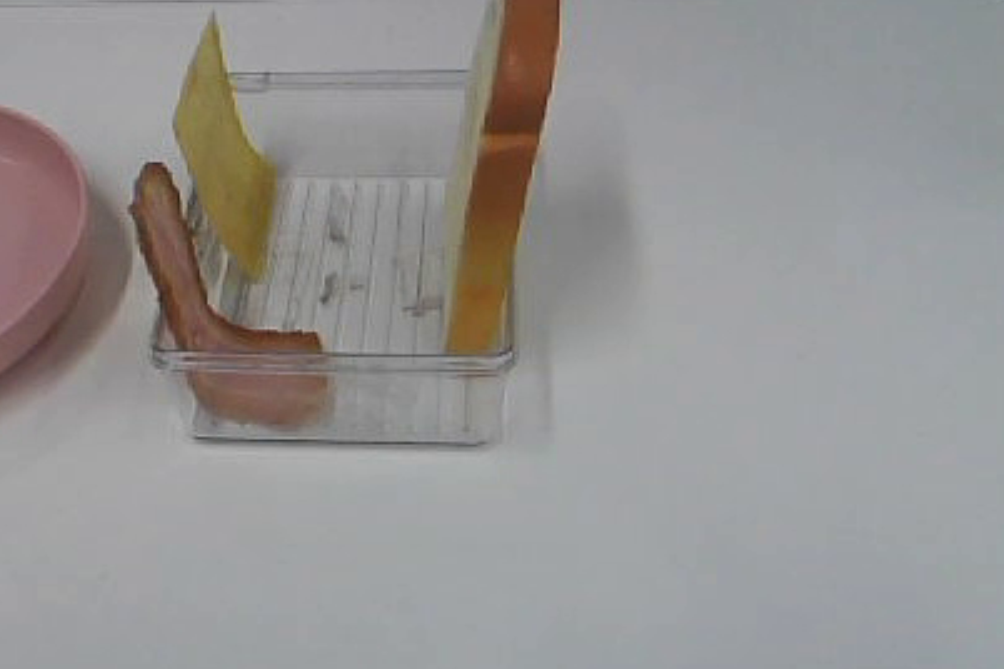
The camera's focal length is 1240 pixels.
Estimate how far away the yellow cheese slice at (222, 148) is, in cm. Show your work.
Physical span: about 8.9 cm
Edge pixels: (190, 63), (266, 262)
Apparent span = sqrt((266 - 190)^2 + (262 - 63)^2) = 213 px
Depth = focal length * physical span / apparent span = 1240 * 8.9 / 213 = 51.8 cm
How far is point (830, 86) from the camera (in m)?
0.61
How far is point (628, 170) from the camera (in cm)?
57.9
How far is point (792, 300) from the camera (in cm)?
51.6
